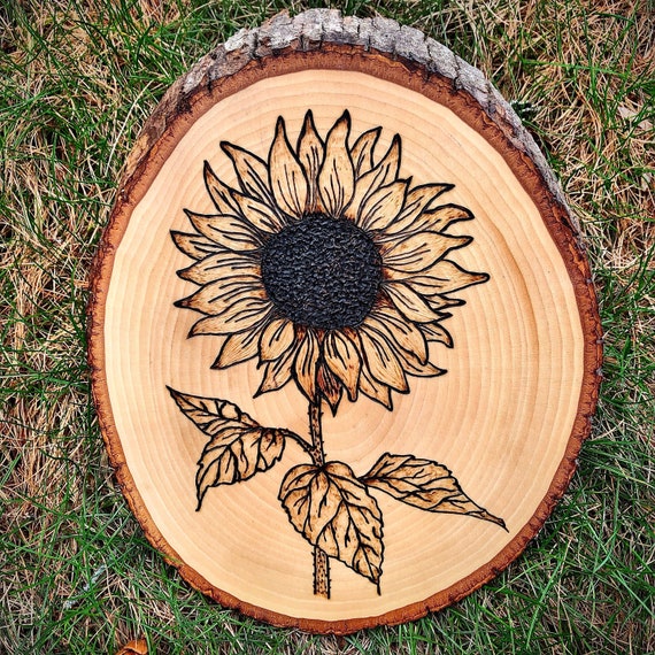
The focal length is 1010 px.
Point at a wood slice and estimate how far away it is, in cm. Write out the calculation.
Location: (343, 328)
Edges: (324, 10), (356, 626)
Apparent span = sqrt((356 - 324)**2 + (626 - 10)**2) = 617 px
Actual span ~ 28.5 cm
Depth = focal length * actual span / apparent span = 1010 * 28.5 / 617 = 46.7 cm
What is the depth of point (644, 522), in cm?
51.7
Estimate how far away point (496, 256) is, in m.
0.458
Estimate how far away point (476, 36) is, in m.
0.528
